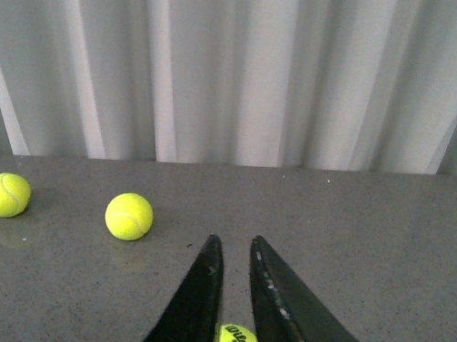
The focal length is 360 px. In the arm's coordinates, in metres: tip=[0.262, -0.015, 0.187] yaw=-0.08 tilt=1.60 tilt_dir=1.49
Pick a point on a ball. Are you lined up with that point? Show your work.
Ball: pixel (128, 213)
Where the gripper would land if it went straight down: below the image
Offset right in the image ≈ -0.108 m
Offset up in the image ≈ 0.332 m
Image right, in the arm's axes = (cos(yaw), sin(yaw)) = (cos(-0.08), sin(-0.08)) = (0.997, -0.080)
Image up, in the arm's axes = (-sin(yaw), cos(yaw)) = (0.080, 0.997)
Move = offset right × image right + offset up × image up = -0.108 × (0.997, -0.080) + 0.332 × (0.080, 0.997) = (-0.081, 0.340) m
Target = tip + move = (0.262, -0.015) + (-0.081, 0.340) = (0.181, 0.325) m
Distance to move = √((-0.081)² + 0.340²) = 0.350 m
Lined up (within 0.02 m)? 0.350 ≥ 0.02, so no
